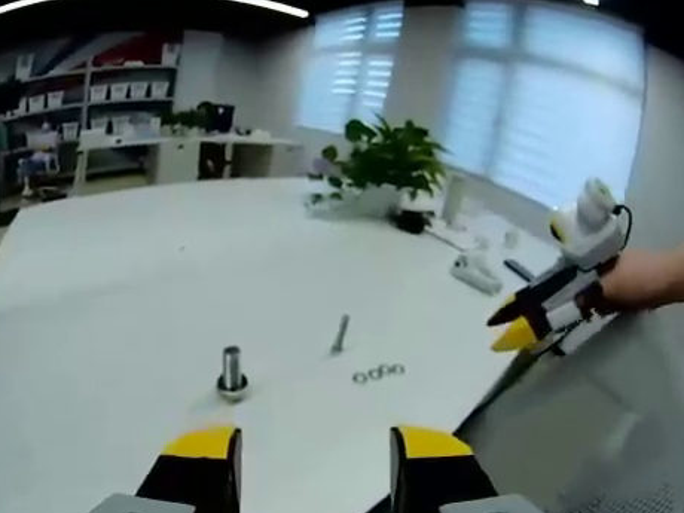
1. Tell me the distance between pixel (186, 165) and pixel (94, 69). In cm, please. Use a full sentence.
The distance from pixel (186, 165) to pixel (94, 69) is 290.7 centimeters.
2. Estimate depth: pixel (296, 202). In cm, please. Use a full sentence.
Relative to the camera, pixel (296, 202) sits at a depth of 106.3 centimeters.
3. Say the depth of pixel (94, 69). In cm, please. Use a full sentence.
The camera is separated from pixel (94, 69) by 293.1 centimeters.
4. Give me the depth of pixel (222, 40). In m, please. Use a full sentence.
From the lens, pixel (222, 40) is about 4.153 meters away.
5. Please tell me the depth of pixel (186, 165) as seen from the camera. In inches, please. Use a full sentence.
The depth of pixel (186, 165) is 103.1 inches.
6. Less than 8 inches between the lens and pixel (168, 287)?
No.
